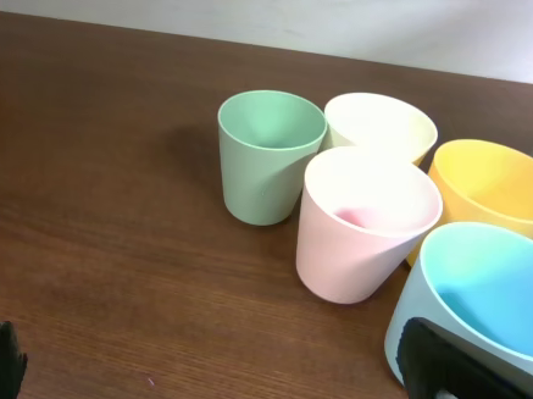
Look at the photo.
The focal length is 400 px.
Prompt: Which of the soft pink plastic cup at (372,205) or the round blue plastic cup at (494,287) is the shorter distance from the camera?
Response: The round blue plastic cup

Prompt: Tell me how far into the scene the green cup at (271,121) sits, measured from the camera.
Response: About 31.1 cm

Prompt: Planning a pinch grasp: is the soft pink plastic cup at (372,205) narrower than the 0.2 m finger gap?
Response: Yep

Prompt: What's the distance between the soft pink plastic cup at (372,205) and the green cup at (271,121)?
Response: About 10.0 cm

